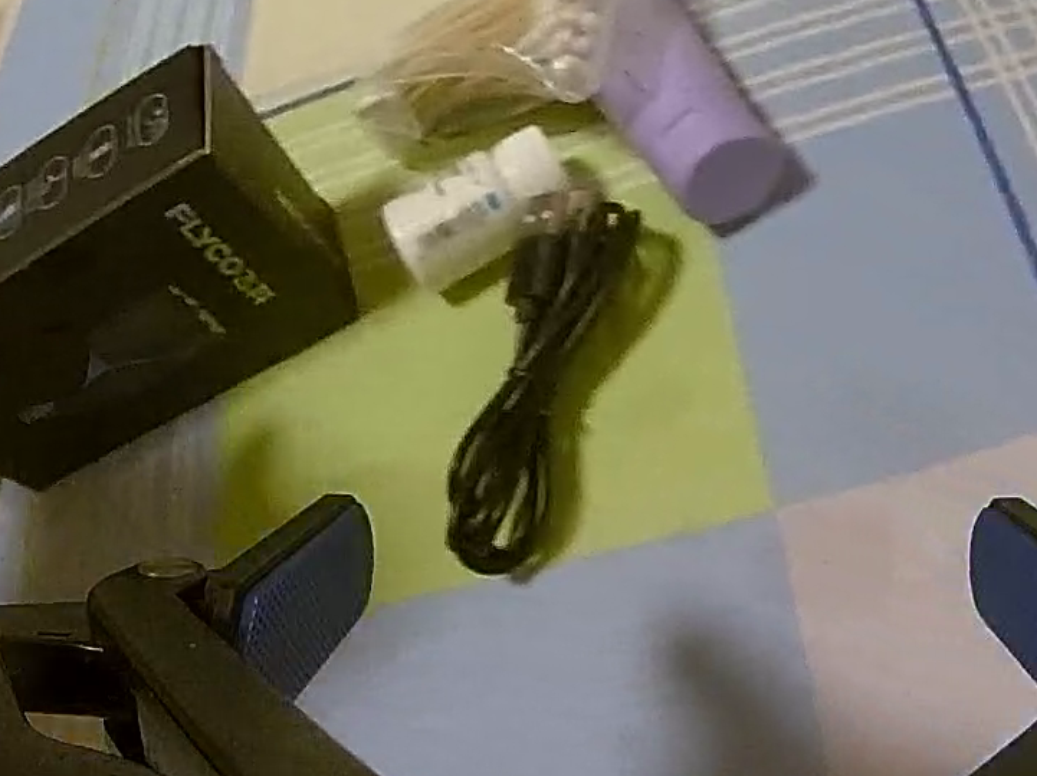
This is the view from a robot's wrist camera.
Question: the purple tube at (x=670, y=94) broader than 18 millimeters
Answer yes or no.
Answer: yes

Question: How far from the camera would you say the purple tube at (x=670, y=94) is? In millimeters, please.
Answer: The purple tube at (x=670, y=94) sits about 271 millimeters away.

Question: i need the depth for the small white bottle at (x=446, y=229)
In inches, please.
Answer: Estimated at 10.8 inches.

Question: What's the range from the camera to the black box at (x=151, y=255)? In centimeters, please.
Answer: Roughly 24.4 centimeters.

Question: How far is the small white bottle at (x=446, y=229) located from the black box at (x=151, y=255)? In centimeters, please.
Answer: 7.6 centimeters

